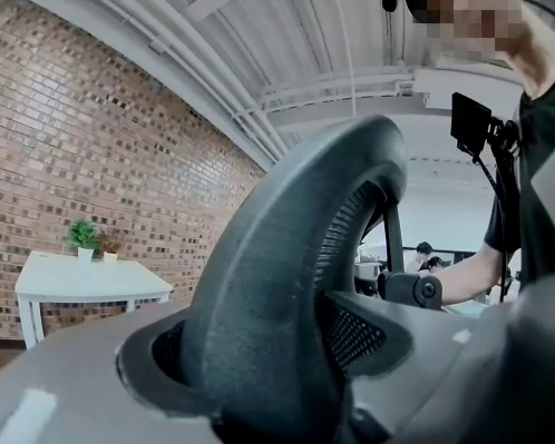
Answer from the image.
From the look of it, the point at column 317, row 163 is 6 cm from the camera.
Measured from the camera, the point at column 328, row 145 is 7 cm away.
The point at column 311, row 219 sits 7 cm from the camera.
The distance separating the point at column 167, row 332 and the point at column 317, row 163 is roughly 9 cm.
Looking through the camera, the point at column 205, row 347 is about 5 cm away.
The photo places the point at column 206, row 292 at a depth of 5 cm.
